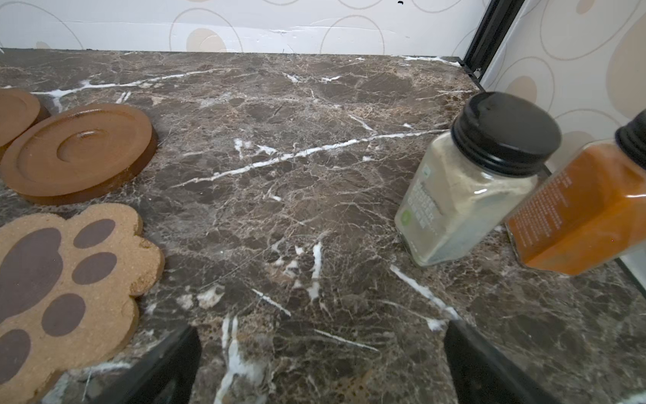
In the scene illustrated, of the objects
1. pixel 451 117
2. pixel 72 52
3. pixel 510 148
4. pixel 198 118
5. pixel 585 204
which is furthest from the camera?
pixel 72 52

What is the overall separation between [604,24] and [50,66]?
621mm

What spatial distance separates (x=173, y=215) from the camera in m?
0.196

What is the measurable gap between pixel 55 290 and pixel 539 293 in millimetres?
315

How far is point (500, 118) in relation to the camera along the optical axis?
0.115 metres

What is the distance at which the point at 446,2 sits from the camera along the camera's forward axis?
35.8 centimetres

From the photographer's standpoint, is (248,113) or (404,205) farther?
(248,113)

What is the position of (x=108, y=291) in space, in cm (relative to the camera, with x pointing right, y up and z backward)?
(-13.2, -5.1, -16.0)

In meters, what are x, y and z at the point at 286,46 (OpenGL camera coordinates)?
(-0.056, 0.223, -0.383)

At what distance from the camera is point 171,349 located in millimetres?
80

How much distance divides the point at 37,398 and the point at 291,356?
128 mm

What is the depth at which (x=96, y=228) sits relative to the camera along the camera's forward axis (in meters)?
0.181

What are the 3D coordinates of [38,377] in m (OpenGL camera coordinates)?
(-0.147, -0.084, -0.136)

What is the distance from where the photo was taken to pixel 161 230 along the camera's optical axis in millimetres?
189

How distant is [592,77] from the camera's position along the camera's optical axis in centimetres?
27.0

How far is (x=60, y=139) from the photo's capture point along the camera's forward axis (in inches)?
8.83

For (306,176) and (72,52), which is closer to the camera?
(306,176)

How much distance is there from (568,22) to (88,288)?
1.683ft

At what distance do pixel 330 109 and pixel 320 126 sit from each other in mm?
30

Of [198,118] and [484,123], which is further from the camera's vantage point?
[198,118]

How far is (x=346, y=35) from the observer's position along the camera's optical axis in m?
0.381

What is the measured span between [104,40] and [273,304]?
43.9cm

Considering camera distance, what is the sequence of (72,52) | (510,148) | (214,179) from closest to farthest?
(510,148)
(214,179)
(72,52)
